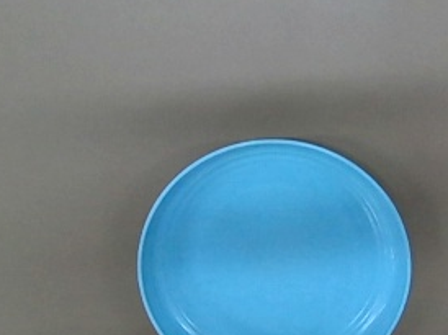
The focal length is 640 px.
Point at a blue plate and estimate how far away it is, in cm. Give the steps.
Location: (277, 265)
Opposite edges: (139, 266), (409, 266)
Span in pixels = 409 - 139 = 270 px
Physical span: about 19.5 cm
Distance = focal length * physical span / span in pixels = 640 * 19.5 / 270 = 46.2 cm
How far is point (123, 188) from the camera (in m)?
0.469
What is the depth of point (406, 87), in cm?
45.5
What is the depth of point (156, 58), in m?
0.450
